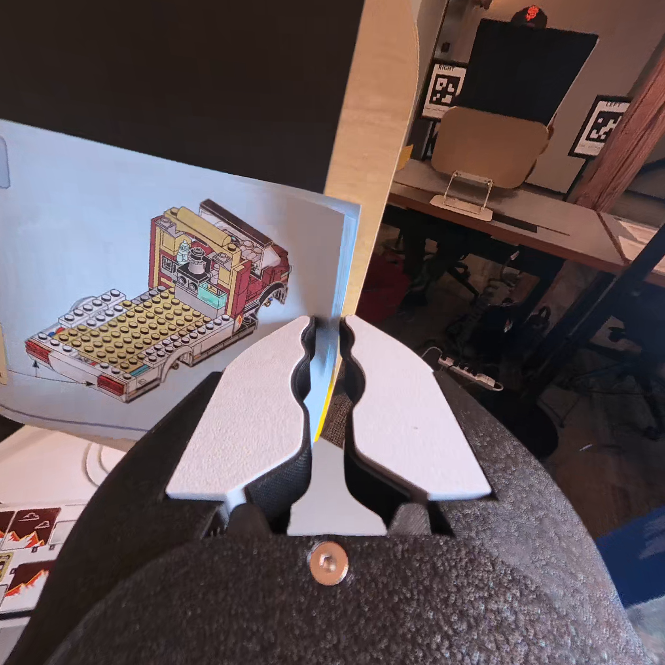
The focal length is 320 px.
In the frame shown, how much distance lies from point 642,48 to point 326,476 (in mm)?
6575

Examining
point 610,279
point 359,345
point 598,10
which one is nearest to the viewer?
point 359,345

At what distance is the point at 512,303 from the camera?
5.240 feet

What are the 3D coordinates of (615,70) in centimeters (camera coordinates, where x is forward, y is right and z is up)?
(430.9, 371.1, 343.5)

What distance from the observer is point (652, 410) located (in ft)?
5.138

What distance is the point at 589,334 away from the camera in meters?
1.066

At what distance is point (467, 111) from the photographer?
1.070 m

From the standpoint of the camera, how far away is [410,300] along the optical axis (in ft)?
6.672

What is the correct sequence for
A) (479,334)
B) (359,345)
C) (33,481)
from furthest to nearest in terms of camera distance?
(479,334) → (33,481) → (359,345)

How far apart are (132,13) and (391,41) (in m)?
0.094

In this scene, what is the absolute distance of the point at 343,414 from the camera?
4.274 feet

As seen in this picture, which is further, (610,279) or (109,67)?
(610,279)

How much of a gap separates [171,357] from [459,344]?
1.644 m

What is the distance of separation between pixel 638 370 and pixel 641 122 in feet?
3.955

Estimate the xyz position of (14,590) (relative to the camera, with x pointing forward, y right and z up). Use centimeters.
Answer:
(22.5, -23.1, -18.8)

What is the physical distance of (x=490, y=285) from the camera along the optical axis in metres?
1.250

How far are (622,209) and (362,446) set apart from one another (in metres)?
5.864

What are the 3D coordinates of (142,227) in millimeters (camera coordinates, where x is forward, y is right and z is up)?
(133, -79, 44)

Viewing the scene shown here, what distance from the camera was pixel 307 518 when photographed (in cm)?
29.8

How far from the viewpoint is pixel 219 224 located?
0.429 ft

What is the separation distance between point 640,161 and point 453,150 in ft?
3.986

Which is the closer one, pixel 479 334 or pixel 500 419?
pixel 500 419
